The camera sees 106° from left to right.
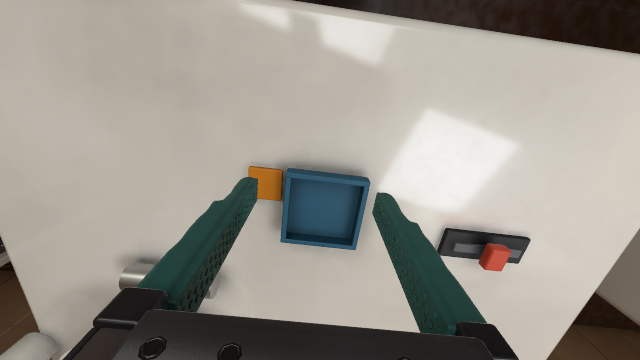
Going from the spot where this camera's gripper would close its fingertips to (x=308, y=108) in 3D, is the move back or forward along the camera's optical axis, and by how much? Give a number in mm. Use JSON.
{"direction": "forward", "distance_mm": 154}

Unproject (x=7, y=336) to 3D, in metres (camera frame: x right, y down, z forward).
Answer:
(-1.368, 0.685, 1.059)

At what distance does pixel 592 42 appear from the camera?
95.4cm

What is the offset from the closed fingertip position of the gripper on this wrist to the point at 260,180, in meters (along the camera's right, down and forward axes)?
(-0.084, -0.010, 0.183)

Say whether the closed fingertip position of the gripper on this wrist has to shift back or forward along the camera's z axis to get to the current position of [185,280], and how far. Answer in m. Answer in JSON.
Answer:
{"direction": "back", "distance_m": 0.090}

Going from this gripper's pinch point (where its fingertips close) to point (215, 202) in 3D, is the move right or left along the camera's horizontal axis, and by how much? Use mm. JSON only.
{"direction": "left", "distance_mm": 51}

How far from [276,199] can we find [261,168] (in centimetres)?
5.2

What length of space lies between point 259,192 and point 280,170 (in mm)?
47

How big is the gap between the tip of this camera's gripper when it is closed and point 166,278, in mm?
105

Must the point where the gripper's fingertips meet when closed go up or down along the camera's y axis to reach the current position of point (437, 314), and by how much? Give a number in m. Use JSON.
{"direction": "down", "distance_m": 0.033}

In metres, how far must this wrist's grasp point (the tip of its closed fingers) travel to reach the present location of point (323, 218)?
0.210

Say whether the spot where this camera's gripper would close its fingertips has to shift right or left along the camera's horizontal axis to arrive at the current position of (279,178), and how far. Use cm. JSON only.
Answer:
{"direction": "left", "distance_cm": 5.6}

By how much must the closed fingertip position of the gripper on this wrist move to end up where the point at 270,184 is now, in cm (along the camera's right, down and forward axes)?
(-7.0, -0.5, 18.5)

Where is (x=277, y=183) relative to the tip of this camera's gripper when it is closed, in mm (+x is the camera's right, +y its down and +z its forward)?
(-60, -6, 185)

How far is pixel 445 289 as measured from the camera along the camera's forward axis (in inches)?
3.42

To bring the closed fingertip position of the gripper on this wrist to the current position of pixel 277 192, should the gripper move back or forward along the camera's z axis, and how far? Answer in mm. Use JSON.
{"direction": "forward", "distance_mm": 190}

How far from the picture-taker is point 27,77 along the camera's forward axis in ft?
1.009

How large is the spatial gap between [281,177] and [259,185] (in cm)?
3.5

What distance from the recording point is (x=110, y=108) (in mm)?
322

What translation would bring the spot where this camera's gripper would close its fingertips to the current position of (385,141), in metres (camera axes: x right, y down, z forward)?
(0.094, -0.065, 0.171)
